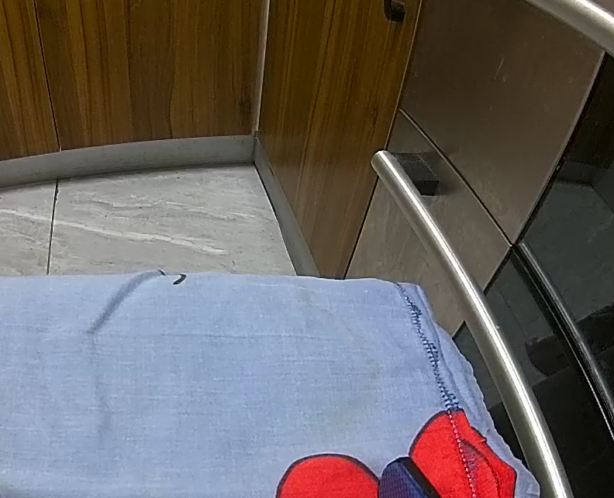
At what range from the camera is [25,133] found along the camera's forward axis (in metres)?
0.81

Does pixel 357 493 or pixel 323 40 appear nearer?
pixel 357 493

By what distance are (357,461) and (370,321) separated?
1.84 inches

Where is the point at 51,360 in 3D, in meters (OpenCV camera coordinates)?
(-0.067, 0.028, 0.110)

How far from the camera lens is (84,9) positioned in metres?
0.70

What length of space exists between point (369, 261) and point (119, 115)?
59.9 centimetres

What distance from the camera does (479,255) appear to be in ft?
1.24

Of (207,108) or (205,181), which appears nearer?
(207,108)

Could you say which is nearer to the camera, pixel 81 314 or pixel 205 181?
pixel 81 314

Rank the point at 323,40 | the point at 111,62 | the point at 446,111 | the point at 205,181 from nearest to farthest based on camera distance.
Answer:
the point at 446,111, the point at 323,40, the point at 111,62, the point at 205,181

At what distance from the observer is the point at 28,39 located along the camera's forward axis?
68.8cm

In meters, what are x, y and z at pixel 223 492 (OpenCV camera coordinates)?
(-0.017, 0.056, 0.098)

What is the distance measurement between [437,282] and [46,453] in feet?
1.23

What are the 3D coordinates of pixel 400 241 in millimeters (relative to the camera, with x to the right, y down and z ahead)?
(97, -10, 490)

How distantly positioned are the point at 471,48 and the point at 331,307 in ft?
0.98

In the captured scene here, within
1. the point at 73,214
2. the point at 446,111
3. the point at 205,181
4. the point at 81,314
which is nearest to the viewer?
the point at 81,314

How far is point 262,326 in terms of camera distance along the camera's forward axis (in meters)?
0.14

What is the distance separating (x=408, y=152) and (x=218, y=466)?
0.41 metres

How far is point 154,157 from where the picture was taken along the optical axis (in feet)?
3.20

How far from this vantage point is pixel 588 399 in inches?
10.97

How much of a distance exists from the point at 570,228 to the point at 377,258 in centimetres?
27.4

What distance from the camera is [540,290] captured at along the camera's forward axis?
320 millimetres

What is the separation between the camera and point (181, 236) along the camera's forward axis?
2.921 ft
